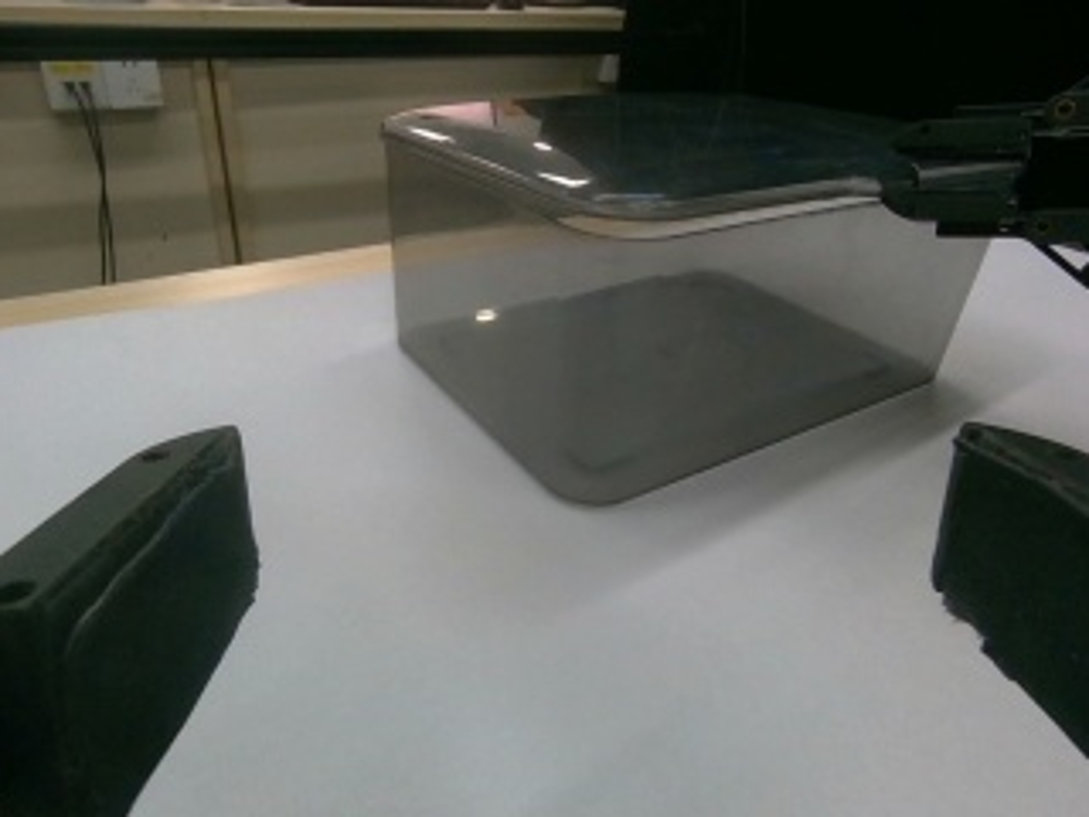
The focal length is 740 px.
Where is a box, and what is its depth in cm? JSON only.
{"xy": [675, 297], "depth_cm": 22.7}
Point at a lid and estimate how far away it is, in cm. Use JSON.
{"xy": [644, 158], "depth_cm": 26.2}
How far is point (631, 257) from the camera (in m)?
0.212
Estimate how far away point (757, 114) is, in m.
0.363
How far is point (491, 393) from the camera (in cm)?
28.6
